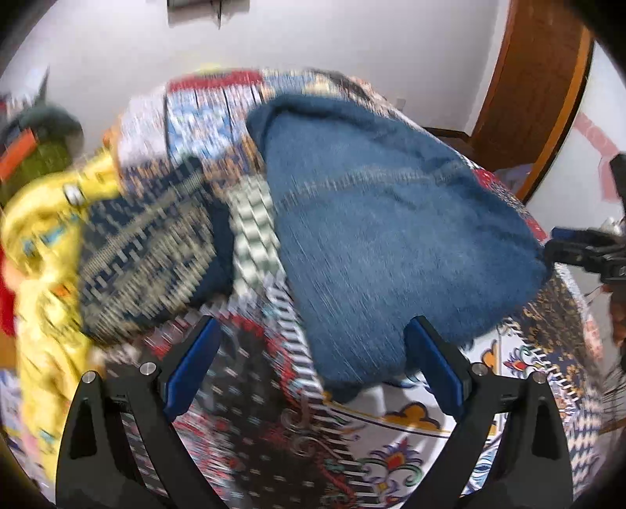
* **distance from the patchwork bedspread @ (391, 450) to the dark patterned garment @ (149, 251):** 11.6 inches.
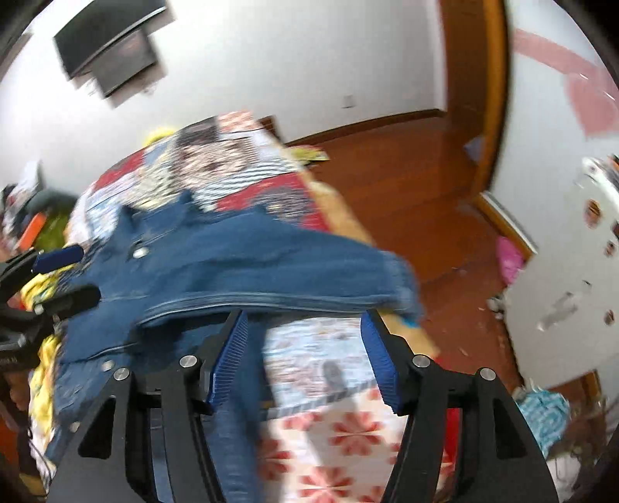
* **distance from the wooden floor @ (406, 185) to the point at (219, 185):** 38.5 inches.
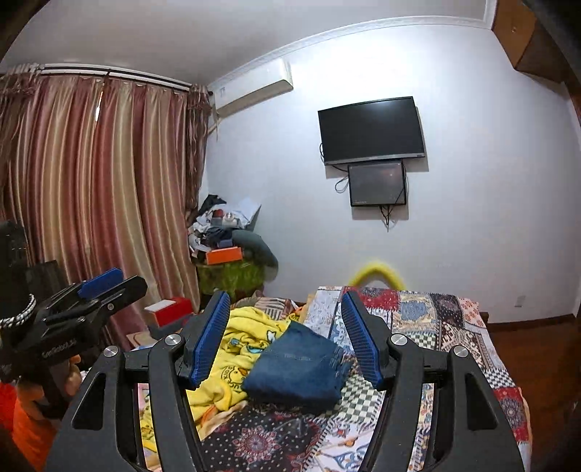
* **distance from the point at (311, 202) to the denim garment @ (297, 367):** 51.5 inches.
